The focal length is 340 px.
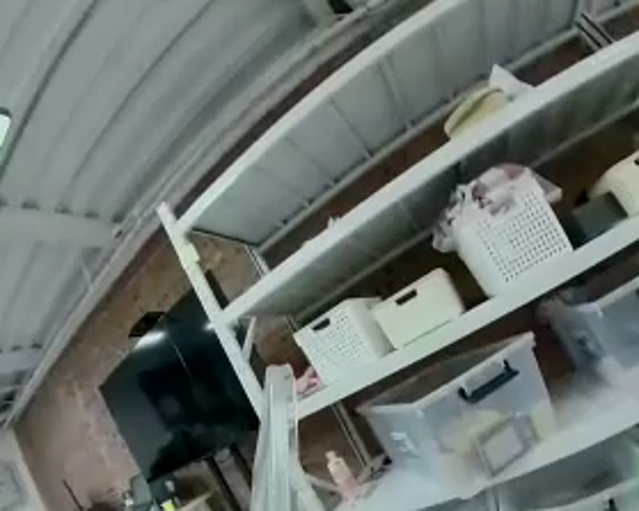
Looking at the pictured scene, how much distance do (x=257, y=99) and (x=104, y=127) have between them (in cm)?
84.9

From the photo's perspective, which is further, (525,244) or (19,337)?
(19,337)

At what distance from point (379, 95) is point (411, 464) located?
50.70 inches

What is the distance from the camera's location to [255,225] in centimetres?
166.1

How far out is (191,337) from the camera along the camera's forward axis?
57.23 inches

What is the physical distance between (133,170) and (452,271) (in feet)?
6.511

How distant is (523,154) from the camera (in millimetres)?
1238

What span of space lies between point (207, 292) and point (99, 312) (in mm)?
1752

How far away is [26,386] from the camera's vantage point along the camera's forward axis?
275.2 cm

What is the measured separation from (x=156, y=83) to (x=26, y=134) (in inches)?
28.27

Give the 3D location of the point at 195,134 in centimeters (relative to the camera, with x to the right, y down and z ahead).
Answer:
(-76.3, -80.6, 224.6)

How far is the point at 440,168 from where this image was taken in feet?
3.181

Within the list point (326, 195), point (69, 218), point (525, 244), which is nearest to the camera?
point (525, 244)

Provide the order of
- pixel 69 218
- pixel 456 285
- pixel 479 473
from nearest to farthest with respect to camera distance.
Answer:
1. pixel 479 473
2. pixel 456 285
3. pixel 69 218

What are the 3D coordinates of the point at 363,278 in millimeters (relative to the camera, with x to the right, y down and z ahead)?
(199, 100, 1626)

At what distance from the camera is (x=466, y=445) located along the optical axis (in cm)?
76.5

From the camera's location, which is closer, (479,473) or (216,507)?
(479,473)

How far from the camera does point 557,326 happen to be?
3.809 feet

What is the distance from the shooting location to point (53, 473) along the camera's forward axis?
2.671 meters

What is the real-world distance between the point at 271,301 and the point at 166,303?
1167mm

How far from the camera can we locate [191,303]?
57.81 inches

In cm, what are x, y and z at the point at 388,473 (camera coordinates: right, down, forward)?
(27.9, 79.2, 112.3)

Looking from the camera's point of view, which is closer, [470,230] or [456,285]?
[470,230]
